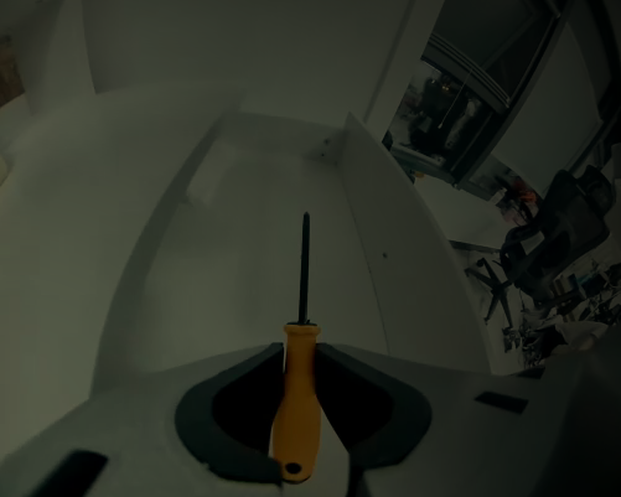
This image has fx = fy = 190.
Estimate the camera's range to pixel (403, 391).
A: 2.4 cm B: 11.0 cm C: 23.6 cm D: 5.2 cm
D: 5.2 cm
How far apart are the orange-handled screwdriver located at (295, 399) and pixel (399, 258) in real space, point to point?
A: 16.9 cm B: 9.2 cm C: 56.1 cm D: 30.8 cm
A: 16.9 cm
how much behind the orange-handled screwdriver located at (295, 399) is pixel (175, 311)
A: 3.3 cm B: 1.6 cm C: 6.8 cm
C: 6.8 cm
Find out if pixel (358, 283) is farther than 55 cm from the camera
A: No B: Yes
A: No
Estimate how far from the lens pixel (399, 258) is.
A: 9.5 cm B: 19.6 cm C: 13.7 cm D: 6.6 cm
B: 19.6 cm
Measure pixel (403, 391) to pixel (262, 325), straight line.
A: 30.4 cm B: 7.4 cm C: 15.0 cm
C: 15.0 cm
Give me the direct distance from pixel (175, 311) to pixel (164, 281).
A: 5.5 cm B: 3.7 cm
B: 3.7 cm
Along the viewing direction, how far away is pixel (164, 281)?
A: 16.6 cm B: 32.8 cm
A: 16.6 cm
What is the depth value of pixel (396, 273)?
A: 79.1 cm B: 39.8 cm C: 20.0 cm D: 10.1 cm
C: 20.0 cm
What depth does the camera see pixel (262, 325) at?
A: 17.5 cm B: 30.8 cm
A: 17.5 cm
